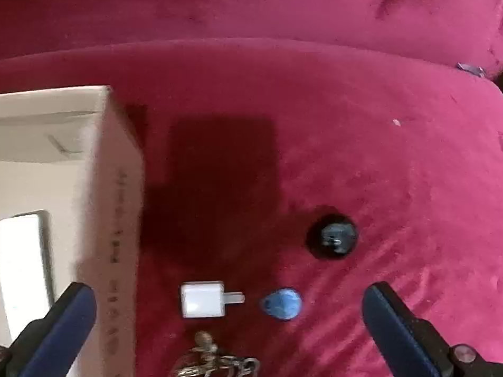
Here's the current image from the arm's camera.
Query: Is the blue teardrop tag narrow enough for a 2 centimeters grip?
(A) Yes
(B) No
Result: (B) No
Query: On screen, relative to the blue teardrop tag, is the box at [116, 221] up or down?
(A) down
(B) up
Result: (B) up
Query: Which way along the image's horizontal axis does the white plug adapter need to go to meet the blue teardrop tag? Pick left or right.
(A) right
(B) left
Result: (A) right
